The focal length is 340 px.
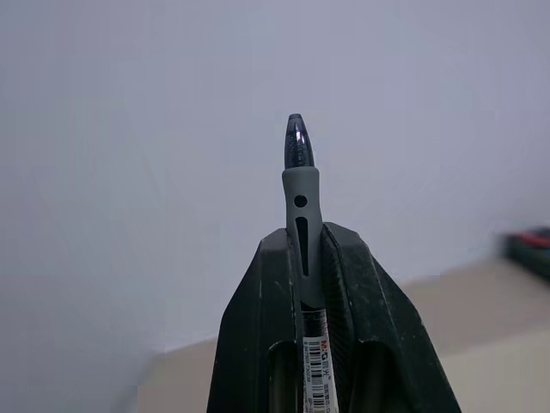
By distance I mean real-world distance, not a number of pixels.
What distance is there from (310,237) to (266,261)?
0.064 ft

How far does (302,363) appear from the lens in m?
0.061

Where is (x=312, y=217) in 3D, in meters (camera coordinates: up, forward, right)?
(-0.003, 0.093, 0.010)

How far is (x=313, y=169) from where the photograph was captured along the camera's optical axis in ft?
0.315

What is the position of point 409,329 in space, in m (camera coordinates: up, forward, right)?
(-0.022, 0.060, 0.024)

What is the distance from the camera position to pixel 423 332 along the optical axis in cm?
6.1

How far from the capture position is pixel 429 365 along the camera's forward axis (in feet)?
0.185

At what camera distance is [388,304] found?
0.064m

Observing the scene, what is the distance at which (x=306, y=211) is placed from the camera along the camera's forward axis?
9.3cm

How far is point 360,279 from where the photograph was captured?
6.9 centimetres

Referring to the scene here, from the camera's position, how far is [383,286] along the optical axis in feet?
0.223

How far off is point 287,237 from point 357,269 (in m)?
0.025

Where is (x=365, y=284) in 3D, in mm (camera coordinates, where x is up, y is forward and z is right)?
(-16, 68, 18)

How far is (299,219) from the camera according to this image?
3.68 inches
